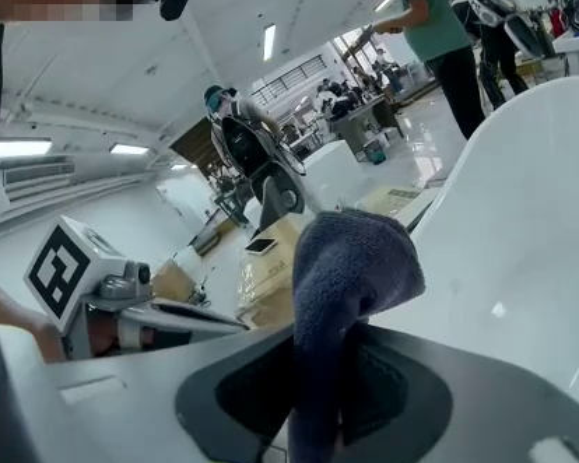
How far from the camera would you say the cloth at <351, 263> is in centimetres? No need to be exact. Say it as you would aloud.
Eight centimetres.

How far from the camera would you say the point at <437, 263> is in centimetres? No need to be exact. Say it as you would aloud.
Fifty centimetres.

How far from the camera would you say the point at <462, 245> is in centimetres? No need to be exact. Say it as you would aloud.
Fifty centimetres.

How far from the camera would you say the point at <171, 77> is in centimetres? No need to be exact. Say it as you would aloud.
Two hundred seventy-five centimetres.

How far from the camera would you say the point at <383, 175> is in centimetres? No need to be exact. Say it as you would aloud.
Two hundred twenty-five centimetres.

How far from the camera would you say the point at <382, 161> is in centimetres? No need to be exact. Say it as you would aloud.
Two hundred fifty-eight centimetres.

